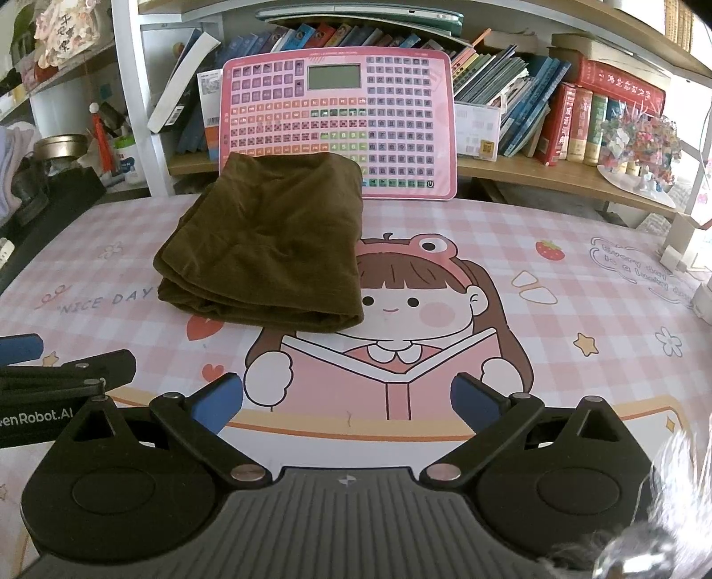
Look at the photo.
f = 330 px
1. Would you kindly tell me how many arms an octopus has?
An octopus has eight arms.
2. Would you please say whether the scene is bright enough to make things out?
Yes, the scene is well lit, and the main things are easy to make out.
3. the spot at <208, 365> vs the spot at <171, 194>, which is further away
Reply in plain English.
The spot at <171, 194> sits farther back.
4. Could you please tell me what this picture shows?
A black two-fingered gripper faces a desk with a pink checked cartoon mat, a folded brown cloth, and shelves of books behind.
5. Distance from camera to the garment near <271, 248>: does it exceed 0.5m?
No.
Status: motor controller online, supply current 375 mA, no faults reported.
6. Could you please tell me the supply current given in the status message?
375 mA
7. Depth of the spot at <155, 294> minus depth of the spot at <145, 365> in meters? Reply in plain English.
0.06m farther.
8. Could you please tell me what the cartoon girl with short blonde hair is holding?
The cartoon girl actually has long brown hair, and she is holding an open book.
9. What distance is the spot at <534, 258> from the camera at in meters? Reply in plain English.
0.31m.
